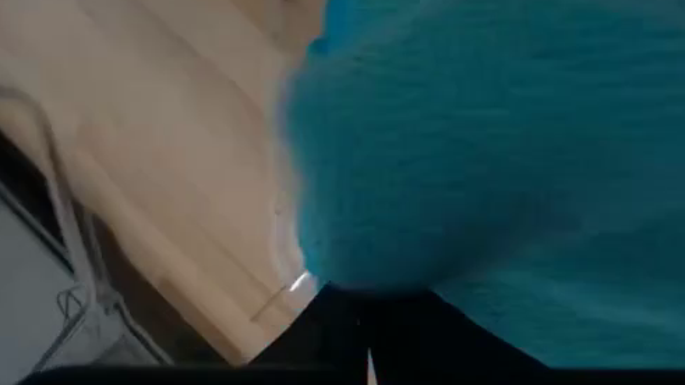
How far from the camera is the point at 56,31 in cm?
16.3

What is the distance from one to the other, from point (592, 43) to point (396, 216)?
0.05 metres

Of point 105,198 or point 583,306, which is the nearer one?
point 583,306

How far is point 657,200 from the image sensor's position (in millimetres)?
91

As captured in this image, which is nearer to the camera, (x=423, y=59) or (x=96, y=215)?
(x=423, y=59)

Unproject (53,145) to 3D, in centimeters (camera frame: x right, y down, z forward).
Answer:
(-12.8, -2.1, 19.6)

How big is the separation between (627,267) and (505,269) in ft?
0.09

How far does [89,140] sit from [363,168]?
143 millimetres

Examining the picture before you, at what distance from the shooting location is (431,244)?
0.09m

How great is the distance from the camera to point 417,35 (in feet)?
0.26

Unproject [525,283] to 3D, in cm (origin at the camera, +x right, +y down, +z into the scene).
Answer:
(3.9, 2.0, 9.8)

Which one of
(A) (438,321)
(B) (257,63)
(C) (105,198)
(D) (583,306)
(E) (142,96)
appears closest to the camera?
(A) (438,321)

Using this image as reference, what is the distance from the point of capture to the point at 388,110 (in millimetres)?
82

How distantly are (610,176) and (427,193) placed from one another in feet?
0.12

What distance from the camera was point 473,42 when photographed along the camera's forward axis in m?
0.08

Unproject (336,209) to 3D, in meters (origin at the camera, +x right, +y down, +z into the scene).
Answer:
(-0.001, 0.003, 0.088)

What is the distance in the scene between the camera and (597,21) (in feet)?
0.26

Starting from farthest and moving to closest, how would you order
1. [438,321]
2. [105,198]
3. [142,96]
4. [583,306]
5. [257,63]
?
[105,198]
[142,96]
[257,63]
[583,306]
[438,321]

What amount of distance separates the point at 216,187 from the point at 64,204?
0.11 meters

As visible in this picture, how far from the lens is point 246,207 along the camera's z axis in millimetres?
153

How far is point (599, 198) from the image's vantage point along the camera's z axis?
91mm

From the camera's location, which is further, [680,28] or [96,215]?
[96,215]

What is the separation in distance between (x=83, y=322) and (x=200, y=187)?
0.15 m
